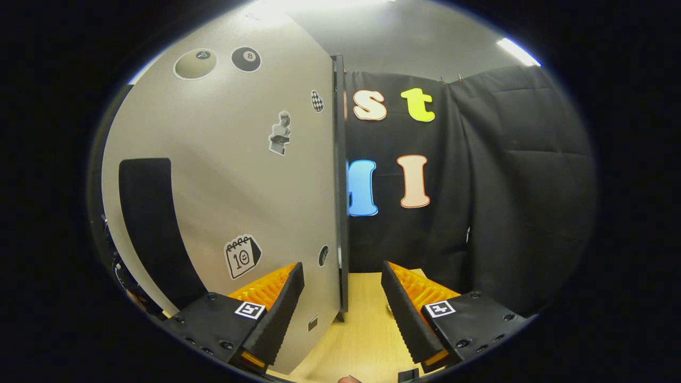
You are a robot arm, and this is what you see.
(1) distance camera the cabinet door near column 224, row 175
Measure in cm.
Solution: 11.0 cm
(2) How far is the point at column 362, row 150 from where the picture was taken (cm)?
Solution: 82.2 cm
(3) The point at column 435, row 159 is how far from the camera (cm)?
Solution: 79.7 cm
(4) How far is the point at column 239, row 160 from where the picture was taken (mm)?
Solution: 124 mm
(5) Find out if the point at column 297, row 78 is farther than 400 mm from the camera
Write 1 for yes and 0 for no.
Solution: 0
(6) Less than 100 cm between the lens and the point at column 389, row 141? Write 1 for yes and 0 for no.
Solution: 1
